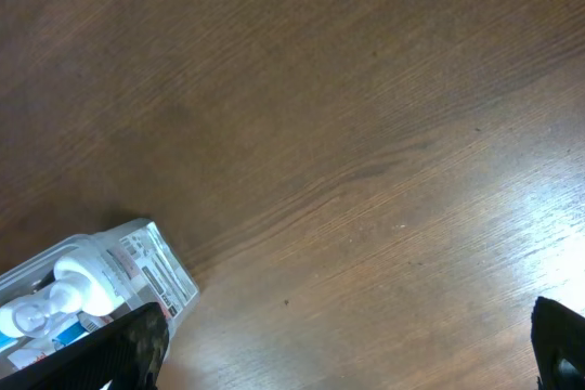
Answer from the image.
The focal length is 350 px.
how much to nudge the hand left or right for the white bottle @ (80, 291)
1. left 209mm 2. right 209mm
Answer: 1
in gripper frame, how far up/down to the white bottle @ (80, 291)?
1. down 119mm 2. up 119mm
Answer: 1
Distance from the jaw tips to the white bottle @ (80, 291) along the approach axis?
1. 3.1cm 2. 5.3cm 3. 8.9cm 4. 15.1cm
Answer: 4
